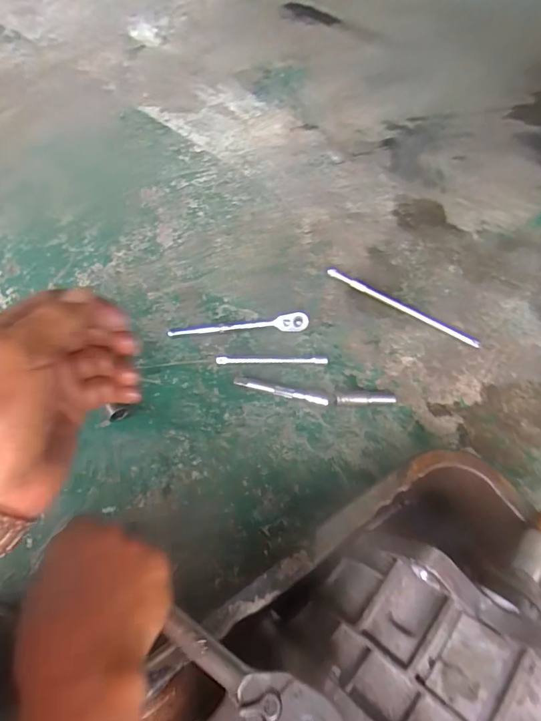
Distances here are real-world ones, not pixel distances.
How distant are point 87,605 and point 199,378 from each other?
1.189 feet

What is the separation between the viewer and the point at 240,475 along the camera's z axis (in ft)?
1.740

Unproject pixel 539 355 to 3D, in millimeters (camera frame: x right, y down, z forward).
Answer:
(393, -7, 653)

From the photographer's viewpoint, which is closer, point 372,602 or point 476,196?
point 372,602

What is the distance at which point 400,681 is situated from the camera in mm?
307

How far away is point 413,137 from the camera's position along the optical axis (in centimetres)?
89.5

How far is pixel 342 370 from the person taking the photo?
0.623 metres

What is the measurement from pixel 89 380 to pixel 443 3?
1395mm

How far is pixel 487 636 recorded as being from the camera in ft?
1.038

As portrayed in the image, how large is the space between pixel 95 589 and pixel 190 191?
671mm

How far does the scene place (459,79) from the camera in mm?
979

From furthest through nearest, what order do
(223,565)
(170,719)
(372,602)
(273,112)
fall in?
(273,112), (223,565), (372,602), (170,719)

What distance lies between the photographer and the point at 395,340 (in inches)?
25.65

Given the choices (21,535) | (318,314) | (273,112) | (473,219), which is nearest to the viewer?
(21,535)

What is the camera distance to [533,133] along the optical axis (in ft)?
3.071

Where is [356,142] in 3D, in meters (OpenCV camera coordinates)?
(0.170, -0.433, 0.887)

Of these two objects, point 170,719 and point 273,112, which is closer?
point 170,719

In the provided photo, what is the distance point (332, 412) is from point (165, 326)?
0.259m

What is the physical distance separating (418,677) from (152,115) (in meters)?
0.936

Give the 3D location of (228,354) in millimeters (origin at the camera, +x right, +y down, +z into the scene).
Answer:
(-58, -8, 616)

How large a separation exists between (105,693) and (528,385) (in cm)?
61.6

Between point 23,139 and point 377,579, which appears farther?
point 23,139

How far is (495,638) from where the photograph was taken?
1.035 feet
